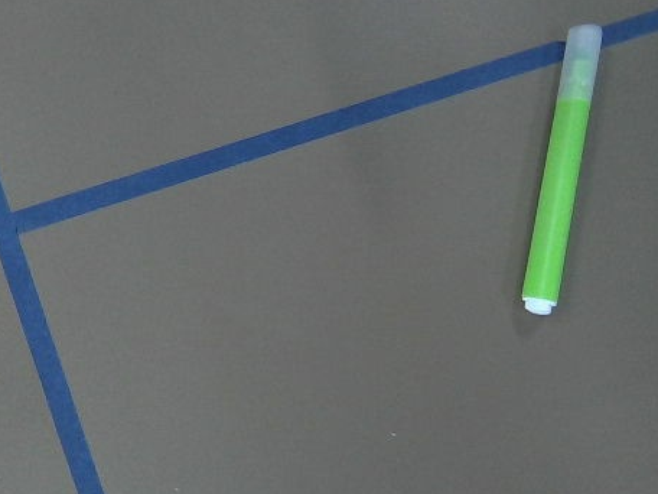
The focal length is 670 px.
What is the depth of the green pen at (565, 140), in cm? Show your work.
Real size ≈ 13.6 cm
Endpoints: (537, 314), (585, 25)
Size in pixels = √((585 - 537)² + (314 - 25)²) = 293 px
Depth = focal length · real size / size in pixels = 670 · 13.6 / 293 = 31.1 cm
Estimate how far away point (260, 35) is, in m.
0.305
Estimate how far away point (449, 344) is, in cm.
30.8
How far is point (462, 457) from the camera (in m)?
0.306
